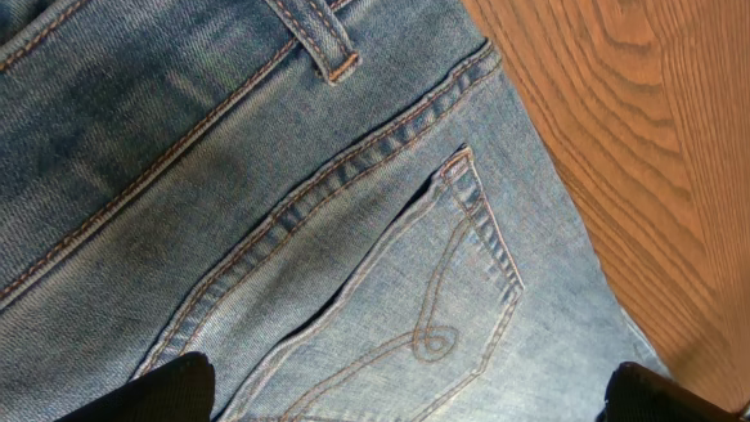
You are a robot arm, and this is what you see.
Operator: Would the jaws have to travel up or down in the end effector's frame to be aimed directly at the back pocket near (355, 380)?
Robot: The gripper should go down.
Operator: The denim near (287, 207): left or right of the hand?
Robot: For the denim near (287, 207), it's left.
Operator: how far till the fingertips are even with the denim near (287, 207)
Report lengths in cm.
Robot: 7.5 cm more.
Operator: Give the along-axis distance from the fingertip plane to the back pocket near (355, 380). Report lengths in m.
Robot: The back pocket near (355, 380): 0.085 m.
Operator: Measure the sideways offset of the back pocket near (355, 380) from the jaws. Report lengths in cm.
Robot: 2.8 cm to the left, roughly.
